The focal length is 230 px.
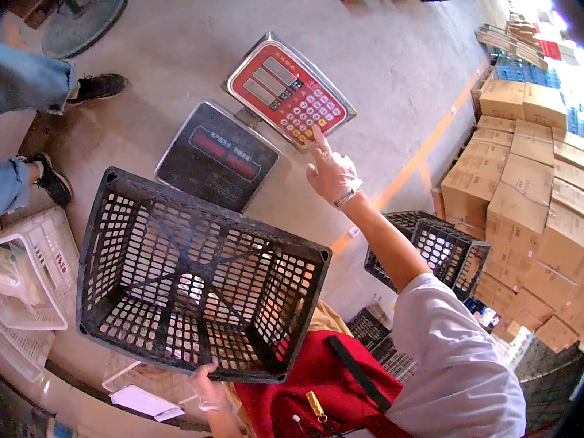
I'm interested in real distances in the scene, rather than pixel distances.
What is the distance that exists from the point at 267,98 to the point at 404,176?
1081mm

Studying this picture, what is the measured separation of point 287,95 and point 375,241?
31.8cm

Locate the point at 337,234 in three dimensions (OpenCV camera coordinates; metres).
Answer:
(0.230, 0.078, 1.130)

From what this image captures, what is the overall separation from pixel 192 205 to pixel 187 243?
0.380ft

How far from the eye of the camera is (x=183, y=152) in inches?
24.36

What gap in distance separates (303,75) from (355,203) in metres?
0.26

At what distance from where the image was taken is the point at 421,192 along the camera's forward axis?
1.33 meters

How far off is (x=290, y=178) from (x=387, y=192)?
0.61 m

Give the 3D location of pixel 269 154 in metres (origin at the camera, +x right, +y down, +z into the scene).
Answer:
(-0.074, -0.211, 0.713)

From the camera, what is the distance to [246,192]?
73.7 cm

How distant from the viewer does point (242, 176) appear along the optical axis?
71.1 centimetres

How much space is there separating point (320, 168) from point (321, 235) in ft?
2.30

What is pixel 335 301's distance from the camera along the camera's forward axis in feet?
4.29

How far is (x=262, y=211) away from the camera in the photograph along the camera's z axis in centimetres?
89.8

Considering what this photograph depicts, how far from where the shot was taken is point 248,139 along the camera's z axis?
0.67 metres

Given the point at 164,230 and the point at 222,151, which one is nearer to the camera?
the point at 164,230

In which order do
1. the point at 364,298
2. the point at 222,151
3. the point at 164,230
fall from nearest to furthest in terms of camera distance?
the point at 164,230 < the point at 222,151 < the point at 364,298

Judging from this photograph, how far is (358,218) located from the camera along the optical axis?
0.40 metres

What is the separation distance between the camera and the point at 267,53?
1.059 ft

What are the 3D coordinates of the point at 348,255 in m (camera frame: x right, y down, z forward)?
(0.314, 0.200, 1.210)

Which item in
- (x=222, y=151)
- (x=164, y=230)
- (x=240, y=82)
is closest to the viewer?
(x=240, y=82)

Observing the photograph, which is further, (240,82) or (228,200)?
(228,200)
